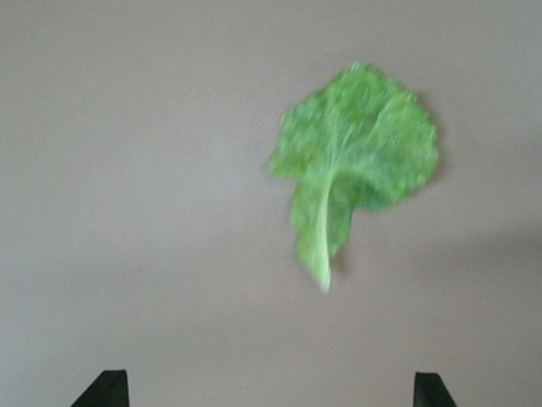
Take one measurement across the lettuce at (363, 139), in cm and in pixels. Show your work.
Physical size ≈ 13.8 cm
Edge pixels: (290, 220), (407, 92)
Size in the image = √((407 − 290)² + (220 − 92)²) = 173 px
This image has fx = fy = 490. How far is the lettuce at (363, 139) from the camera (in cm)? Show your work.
Depth = focal length × physical size ÷ size in the image = 490 × 13.8 ÷ 173 = 39.1 cm
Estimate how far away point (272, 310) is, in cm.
42.5
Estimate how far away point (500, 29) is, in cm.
35.2
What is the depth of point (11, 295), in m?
0.489
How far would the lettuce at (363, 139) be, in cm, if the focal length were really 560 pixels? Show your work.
Depth = focal length × physical size ÷ size in the image = 560 × 13.8 ÷ 173 = 44.7 cm
